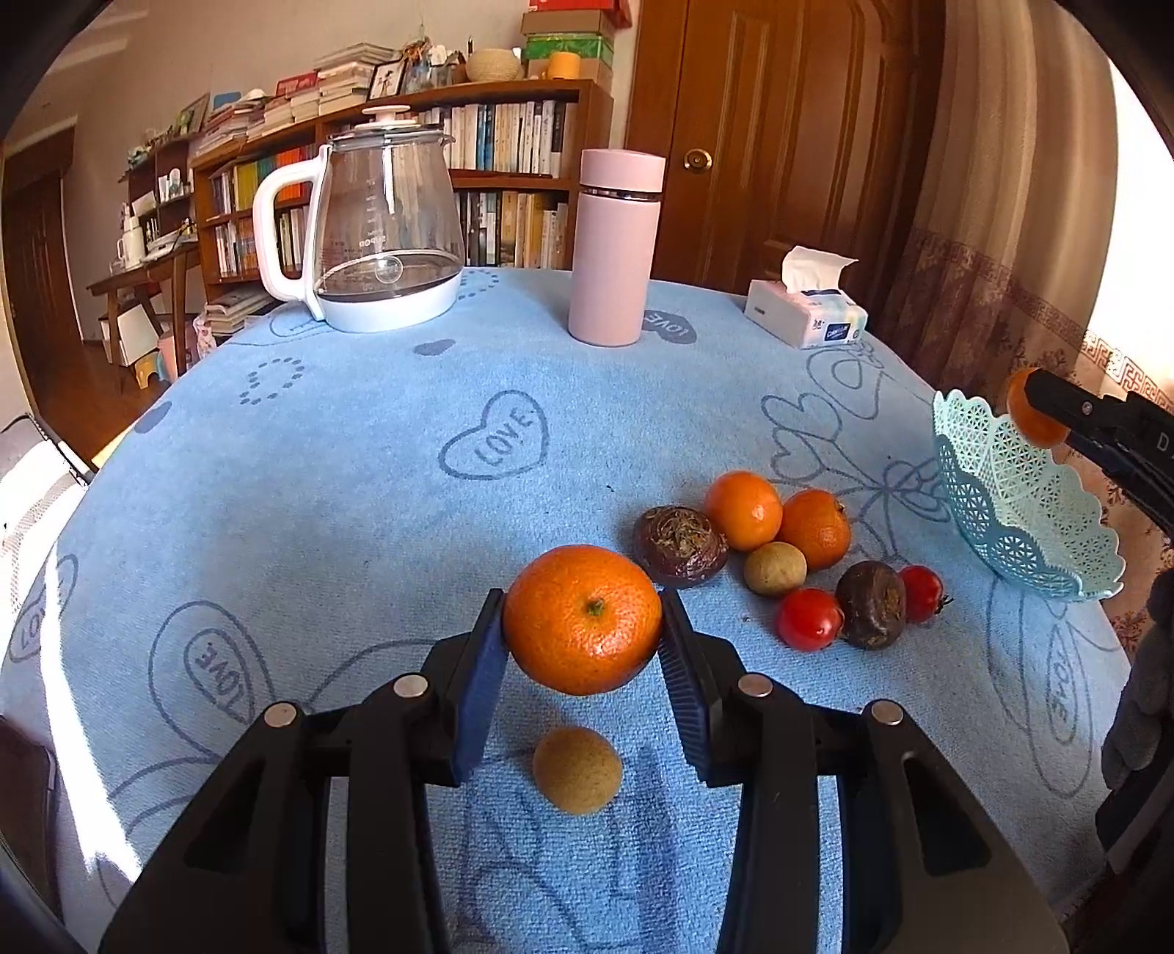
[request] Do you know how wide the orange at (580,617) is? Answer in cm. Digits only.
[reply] 3.8
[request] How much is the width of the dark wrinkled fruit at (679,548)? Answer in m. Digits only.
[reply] 0.041
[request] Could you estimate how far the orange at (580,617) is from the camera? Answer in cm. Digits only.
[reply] 9.7
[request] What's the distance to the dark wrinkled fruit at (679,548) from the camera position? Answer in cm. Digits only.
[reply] 17.9
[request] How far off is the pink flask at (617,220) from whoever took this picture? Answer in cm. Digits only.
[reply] 29.4
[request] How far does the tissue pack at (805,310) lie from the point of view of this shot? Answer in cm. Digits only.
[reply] 39.4
